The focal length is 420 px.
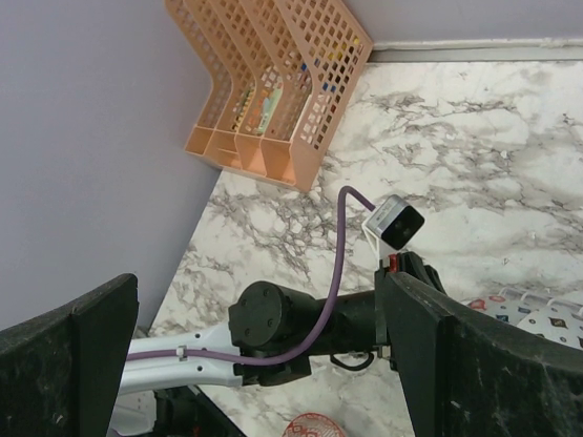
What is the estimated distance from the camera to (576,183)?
1.675 ft

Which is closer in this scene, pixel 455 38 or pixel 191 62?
pixel 455 38

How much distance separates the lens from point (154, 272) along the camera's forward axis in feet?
3.173

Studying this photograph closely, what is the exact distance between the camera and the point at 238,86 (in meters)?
0.900

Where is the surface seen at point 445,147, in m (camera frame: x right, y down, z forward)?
(0.234, -0.107, 0.636)

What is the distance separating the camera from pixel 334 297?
0.387 m

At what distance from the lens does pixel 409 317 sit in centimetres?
12.3

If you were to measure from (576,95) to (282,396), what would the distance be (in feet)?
1.985

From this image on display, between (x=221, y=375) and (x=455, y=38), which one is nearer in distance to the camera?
(x=221, y=375)

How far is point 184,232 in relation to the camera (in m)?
0.994

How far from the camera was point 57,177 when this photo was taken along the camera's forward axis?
0.770 m

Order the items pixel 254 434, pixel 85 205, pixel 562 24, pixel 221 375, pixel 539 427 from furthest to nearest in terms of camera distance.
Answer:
1. pixel 85 205
2. pixel 254 434
3. pixel 562 24
4. pixel 221 375
5. pixel 539 427

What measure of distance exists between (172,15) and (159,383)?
0.726 metres

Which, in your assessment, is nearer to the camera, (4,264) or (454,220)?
(454,220)

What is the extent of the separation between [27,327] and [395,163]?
2.110 ft

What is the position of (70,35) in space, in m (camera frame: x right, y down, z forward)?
(-0.396, -0.329, 0.729)

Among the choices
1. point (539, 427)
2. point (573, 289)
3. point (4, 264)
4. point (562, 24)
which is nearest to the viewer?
point (539, 427)

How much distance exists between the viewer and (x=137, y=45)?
0.811 m

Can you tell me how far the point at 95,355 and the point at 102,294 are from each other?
0.017 m

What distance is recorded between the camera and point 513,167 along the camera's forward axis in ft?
1.849

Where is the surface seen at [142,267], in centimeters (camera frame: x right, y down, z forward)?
(-34.4, 11.3, 94.0)

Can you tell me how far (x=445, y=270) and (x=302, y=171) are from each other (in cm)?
30.7
